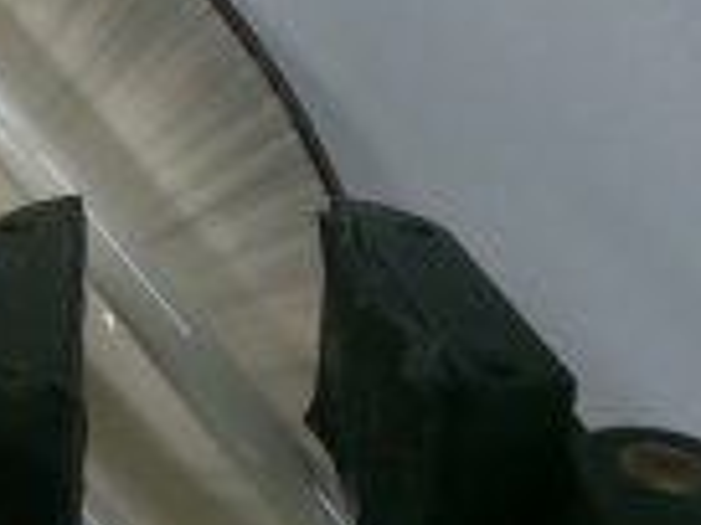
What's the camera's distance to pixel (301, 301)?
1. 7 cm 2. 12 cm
2.
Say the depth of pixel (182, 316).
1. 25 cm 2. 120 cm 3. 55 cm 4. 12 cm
4.
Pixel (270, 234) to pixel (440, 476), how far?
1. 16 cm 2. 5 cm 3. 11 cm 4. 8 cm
2.
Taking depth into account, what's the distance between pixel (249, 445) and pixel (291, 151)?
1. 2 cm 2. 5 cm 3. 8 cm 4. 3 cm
4.
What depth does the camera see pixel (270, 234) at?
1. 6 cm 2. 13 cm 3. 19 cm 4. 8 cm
2.
